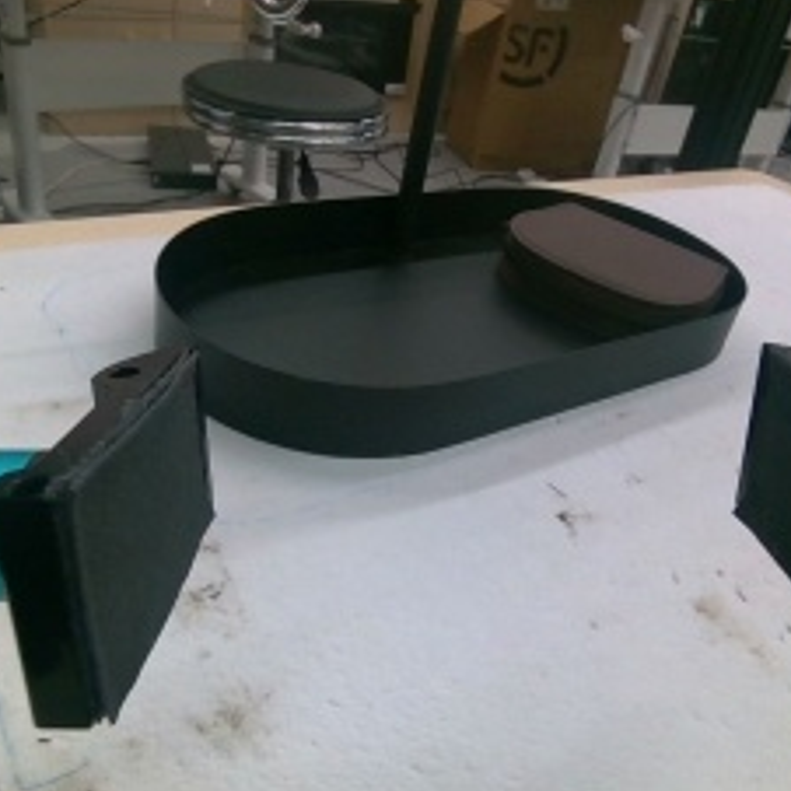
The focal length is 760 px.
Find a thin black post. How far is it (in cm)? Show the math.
Location: (736, 92)
Edge pixels: (714, 58), (771, 78)
Apparent size = sqrt((771 - 714)^2 + (78 - 58)^2) = 60 px
Real size: about 10.4 cm
Distance = focal length * real size / apparent size = 760 * 10.4 / 60 = 131.7 cm
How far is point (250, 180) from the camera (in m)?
2.028
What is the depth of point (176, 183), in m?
2.117
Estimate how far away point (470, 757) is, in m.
0.179
